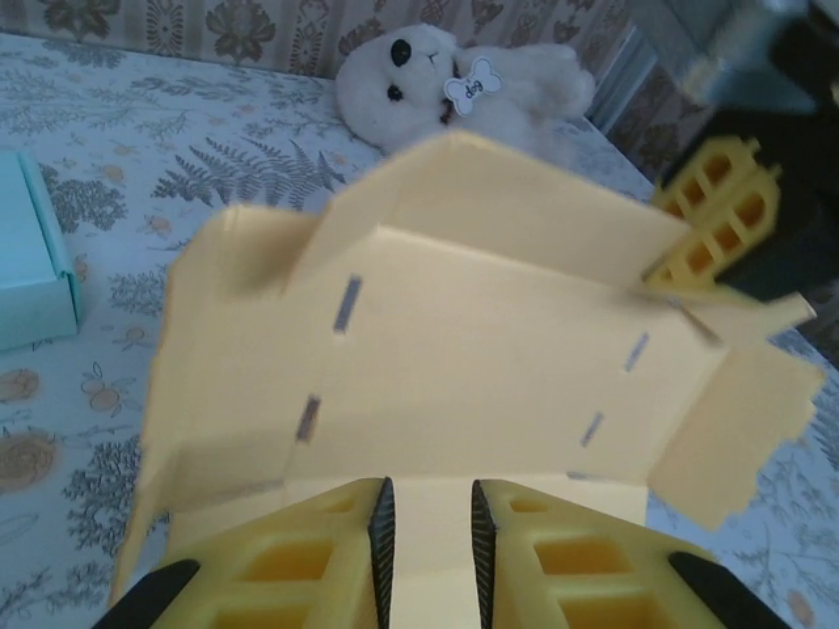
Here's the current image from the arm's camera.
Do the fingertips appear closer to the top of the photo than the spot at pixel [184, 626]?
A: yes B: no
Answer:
A
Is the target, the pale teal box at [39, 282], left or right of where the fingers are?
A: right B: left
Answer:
B
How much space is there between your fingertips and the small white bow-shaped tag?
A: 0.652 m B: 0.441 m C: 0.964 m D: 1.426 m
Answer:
B
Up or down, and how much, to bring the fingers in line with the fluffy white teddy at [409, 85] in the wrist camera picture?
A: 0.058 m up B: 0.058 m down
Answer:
A
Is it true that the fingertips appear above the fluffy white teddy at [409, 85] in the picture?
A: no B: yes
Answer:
A
